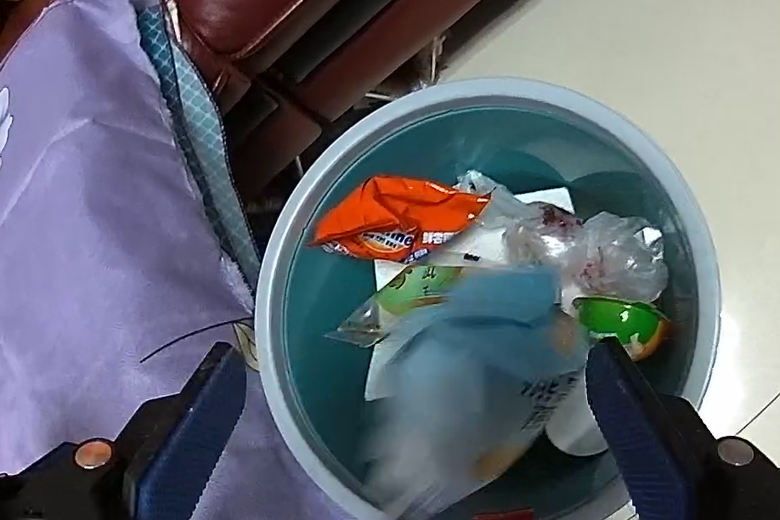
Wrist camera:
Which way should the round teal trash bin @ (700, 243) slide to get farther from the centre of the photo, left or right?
right

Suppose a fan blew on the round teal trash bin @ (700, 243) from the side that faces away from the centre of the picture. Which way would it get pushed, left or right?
left

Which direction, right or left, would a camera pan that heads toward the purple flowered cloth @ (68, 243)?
left

